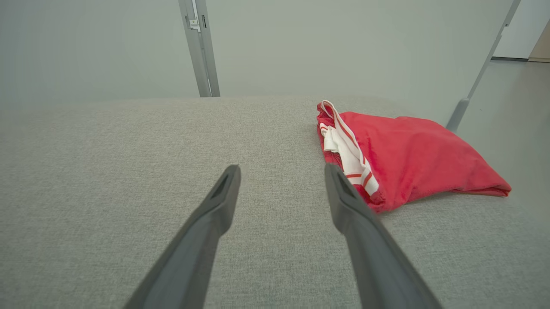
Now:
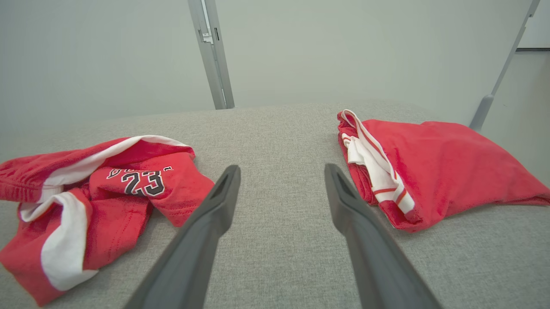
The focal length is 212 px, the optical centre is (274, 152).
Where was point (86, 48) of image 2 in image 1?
[66, 27]
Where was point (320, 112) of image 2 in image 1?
[303, 104]
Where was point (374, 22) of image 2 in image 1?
[360, 21]
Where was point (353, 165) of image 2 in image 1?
[328, 153]
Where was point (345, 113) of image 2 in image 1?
[324, 104]
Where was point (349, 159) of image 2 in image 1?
[325, 147]
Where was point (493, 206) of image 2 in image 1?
[453, 194]
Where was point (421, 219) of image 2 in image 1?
[384, 201]
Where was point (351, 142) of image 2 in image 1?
[327, 131]
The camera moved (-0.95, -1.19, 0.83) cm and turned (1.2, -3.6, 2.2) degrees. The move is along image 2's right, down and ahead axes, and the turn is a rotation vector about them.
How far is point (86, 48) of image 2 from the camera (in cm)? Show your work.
In image 1: (66, 27)
Lens distortion: too large to triangulate
Depth ≈ 65.3 cm
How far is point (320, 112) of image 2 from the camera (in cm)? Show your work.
In image 1: (303, 104)
Lens distortion: small
Corrected for the turn = (303, 104) rotated by (-1.2, 3.6, -2.2) degrees = (315, 107)
Parallax in x = 315 − 320 = -5 px, too small to triangulate
Depth ≈ 40.7 cm
